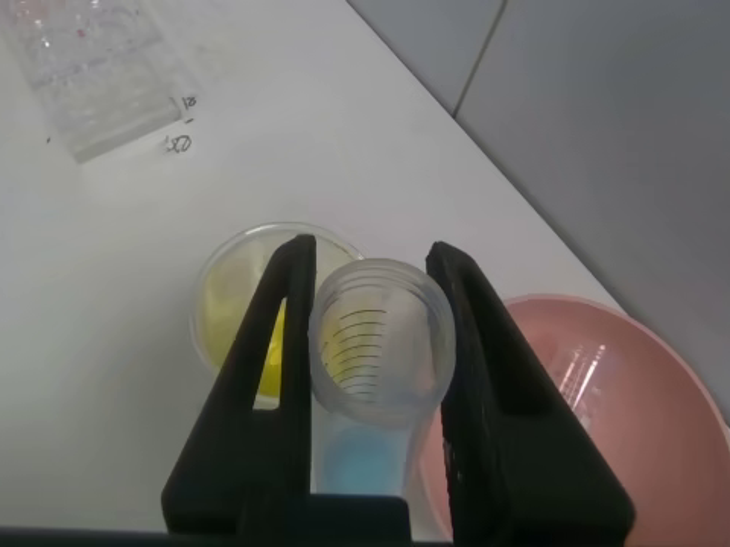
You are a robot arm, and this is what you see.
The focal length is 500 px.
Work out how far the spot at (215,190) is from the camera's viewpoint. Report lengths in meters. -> 0.341
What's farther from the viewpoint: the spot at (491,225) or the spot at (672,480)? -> spot at (491,225)
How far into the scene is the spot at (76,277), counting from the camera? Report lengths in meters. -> 0.300
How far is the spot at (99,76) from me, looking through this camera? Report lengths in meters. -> 0.363
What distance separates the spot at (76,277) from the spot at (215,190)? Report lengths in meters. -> 0.107
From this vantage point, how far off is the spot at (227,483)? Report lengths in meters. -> 0.065
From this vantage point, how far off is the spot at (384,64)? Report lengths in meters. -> 0.413
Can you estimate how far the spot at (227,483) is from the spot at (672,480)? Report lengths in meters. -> 0.269
